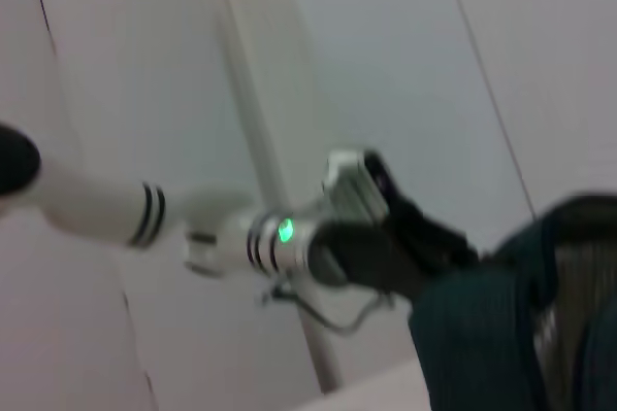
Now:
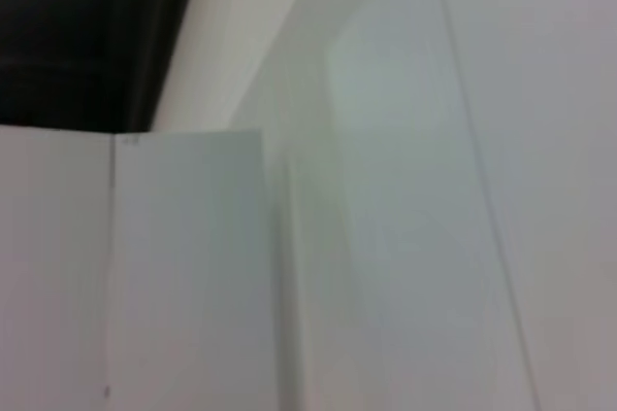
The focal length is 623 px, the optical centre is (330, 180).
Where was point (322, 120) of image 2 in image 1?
out of view
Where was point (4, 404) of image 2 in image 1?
[12, 238]
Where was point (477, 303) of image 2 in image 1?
[440, 36]
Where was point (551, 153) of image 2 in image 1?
out of view
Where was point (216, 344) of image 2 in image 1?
[196, 147]
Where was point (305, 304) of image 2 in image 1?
[274, 91]
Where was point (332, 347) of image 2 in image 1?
[309, 121]
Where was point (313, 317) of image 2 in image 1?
[284, 101]
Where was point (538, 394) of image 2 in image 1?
[502, 96]
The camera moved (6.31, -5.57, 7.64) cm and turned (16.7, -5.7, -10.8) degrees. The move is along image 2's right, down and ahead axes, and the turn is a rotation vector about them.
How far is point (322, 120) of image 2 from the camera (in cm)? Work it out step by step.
In image 1: out of view, so can't triangulate
Depth by eye ≈ 116.6 cm
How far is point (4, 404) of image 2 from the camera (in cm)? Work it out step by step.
In image 1: (12, 238)
Lens distortion: small
Without the rotation = (12, 238) rotated by (-16.7, 5.7, 10.8) degrees = (49, 366)
Shift in x = 49 - 4 = 45 px
Pixels from centre = 49 - 330 = -281 px
Depth = (focal length · move right - pixels from centre · move ahead) / shift = (623 · 6.31 - (-281) · 7.64) / 45 = (3931.13 - (-2146.84)) / 45 = 6077.97 / 45 = 135.1 cm
